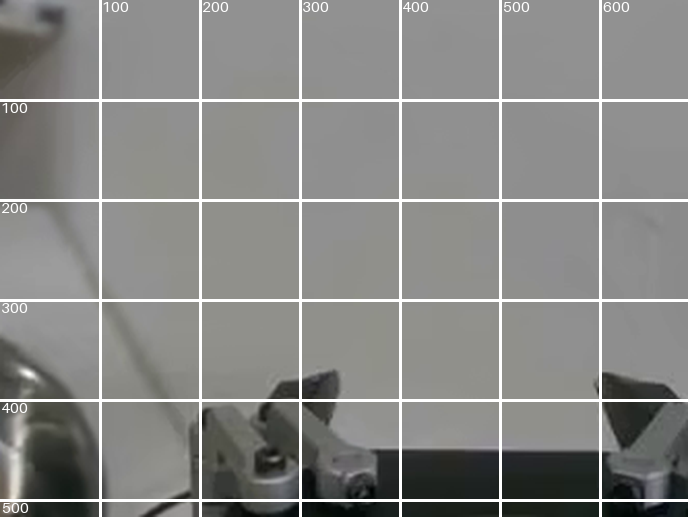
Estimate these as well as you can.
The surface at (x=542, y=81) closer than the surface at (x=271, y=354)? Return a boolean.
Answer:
true
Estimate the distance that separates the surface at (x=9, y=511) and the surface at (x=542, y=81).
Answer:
0.381 m
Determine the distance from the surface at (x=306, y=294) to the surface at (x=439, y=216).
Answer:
0.157 m
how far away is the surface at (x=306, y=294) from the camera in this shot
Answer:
0.557 m
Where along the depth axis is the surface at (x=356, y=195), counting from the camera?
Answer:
0.505 m
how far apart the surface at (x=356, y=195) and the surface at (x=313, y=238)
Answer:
0.062 m
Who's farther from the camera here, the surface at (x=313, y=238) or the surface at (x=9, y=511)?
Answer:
the surface at (x=313, y=238)
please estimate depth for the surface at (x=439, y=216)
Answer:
0.442 m
